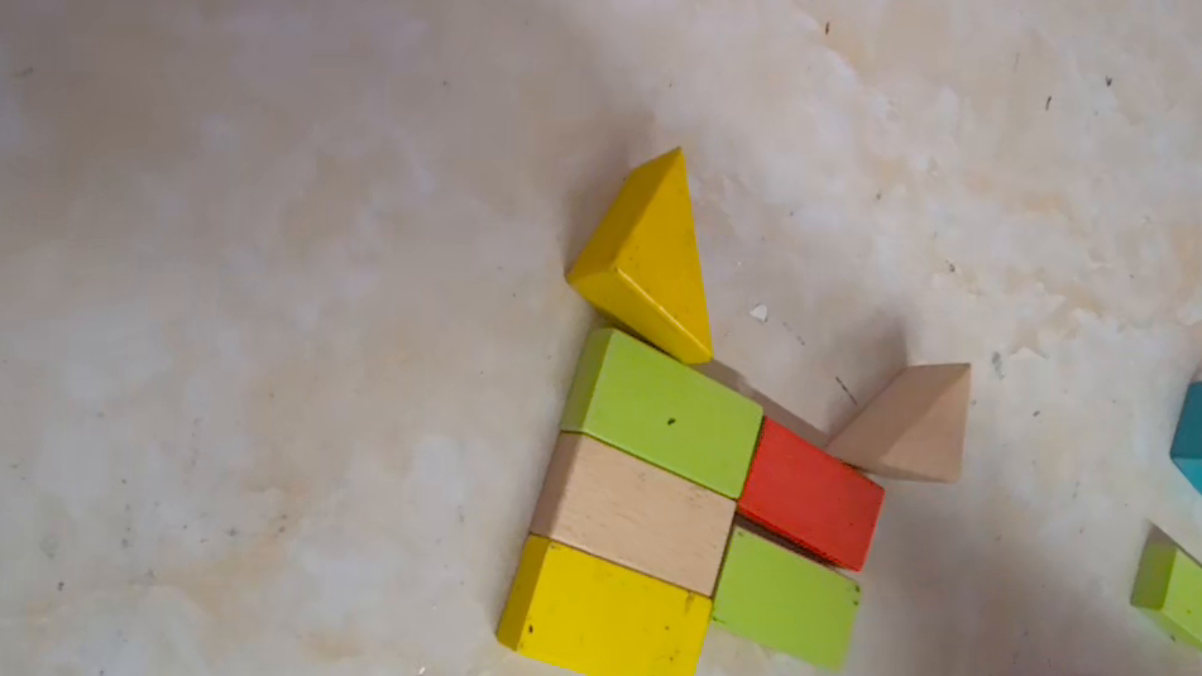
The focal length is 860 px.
Prompt: How wide does the hand have to open to take the wood wedge @ x=909, y=422?
a: 0.080 meters
b: 0.359 meters
c: 0.170 meters
d: 0.038 meters
Response: d

Prompt: What's the distance from my viewpoint to the wood wedge @ x=909, y=422?
a: 1.168 meters
b: 0.732 meters
c: 0.288 meters
d: 0.459 meters
Response: c

